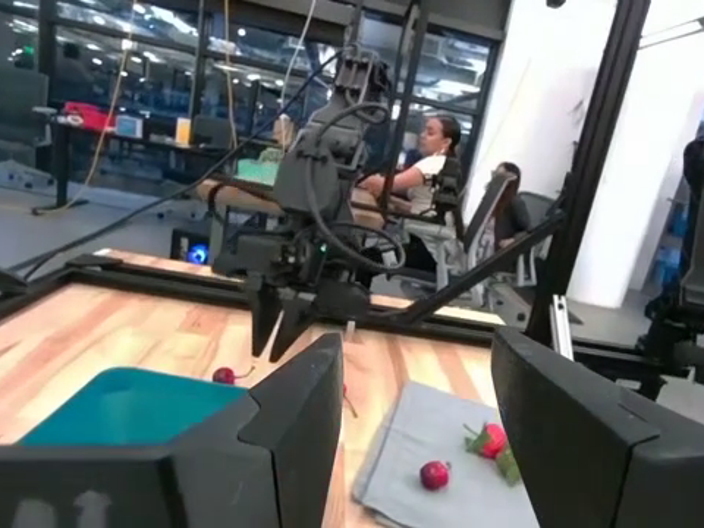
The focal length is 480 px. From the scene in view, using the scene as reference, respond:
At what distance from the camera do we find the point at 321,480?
0.082 metres

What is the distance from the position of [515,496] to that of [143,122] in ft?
12.965

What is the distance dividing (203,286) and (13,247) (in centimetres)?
296.2

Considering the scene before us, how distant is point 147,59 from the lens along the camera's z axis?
397.8cm

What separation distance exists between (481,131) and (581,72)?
1.019 m

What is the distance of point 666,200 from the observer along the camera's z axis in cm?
430.7

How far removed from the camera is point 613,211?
4.113 m

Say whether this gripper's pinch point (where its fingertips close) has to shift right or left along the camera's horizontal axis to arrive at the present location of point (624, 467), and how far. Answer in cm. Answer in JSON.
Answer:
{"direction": "right", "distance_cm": 1.9}

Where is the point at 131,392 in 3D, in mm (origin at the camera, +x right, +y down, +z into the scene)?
(-178, 104, 388)

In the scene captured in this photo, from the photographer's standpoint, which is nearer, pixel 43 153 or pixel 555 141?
pixel 43 153

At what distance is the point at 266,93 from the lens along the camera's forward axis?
4145 millimetres

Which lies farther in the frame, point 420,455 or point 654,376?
point 654,376

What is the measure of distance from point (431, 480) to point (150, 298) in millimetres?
492

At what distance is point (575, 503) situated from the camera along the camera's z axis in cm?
6.9

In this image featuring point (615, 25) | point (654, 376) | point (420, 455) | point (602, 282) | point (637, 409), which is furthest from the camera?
point (602, 282)

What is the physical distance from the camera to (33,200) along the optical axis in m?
3.940

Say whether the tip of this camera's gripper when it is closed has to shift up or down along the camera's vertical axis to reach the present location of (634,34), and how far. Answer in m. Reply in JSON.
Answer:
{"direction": "up", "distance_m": 0.349}

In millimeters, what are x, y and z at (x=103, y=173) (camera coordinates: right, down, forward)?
(-2044, -741, 3980)

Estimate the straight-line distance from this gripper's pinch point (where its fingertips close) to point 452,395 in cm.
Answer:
49.6

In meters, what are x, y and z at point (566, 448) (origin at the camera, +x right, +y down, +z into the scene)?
(0.033, 0.028, 0.071)

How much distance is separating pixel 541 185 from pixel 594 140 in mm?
4102

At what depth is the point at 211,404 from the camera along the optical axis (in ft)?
1.276

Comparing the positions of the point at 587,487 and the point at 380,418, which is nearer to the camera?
the point at 587,487

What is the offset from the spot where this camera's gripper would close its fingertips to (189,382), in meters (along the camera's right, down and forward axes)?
(-0.145, 0.075, 0.278)

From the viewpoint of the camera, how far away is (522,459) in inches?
3.41

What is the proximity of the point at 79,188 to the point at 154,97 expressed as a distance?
97.2cm

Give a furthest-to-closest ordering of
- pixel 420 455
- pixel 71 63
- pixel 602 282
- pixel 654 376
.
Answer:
pixel 602 282 → pixel 71 63 → pixel 654 376 → pixel 420 455
